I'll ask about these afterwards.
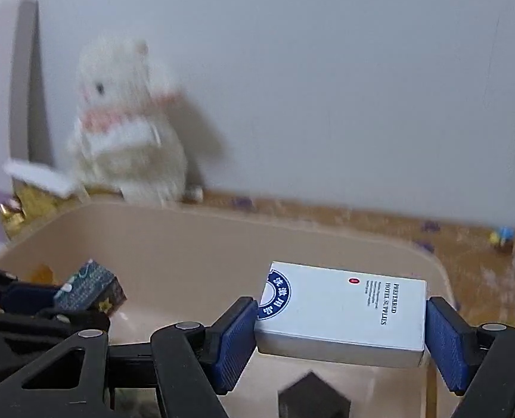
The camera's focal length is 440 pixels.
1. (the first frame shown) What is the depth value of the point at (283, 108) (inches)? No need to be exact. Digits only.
22
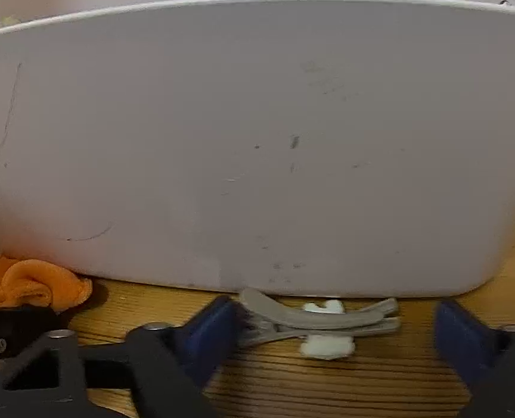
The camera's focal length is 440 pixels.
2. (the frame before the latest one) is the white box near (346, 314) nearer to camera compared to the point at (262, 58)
yes
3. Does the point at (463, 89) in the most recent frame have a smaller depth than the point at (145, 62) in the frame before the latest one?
yes
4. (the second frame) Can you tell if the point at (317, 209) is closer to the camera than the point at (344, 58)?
no
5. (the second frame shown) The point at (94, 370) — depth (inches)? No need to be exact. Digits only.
3
